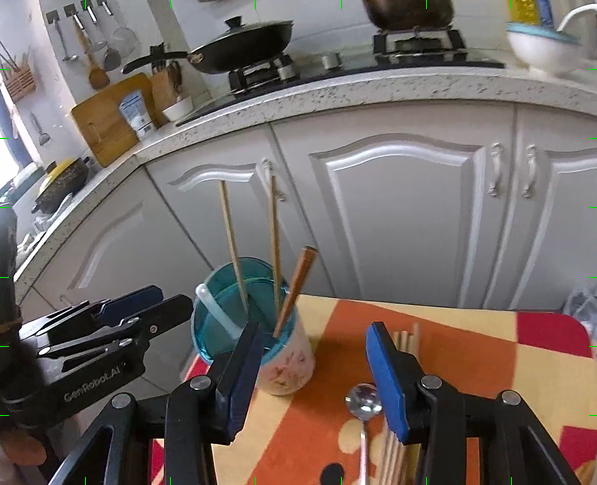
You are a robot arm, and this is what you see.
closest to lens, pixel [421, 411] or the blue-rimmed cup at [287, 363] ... pixel [421, 411]
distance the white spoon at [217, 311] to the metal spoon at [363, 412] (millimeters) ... 201
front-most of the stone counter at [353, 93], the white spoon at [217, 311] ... white spoon
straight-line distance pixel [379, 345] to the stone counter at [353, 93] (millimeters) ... 390
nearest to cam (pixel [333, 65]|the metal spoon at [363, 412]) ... metal spoon at [363, 412]
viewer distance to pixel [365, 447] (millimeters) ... 229
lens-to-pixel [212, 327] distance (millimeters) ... 295
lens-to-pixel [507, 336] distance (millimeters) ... 258
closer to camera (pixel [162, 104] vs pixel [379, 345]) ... pixel [379, 345]
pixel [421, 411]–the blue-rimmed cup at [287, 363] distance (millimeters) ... 213
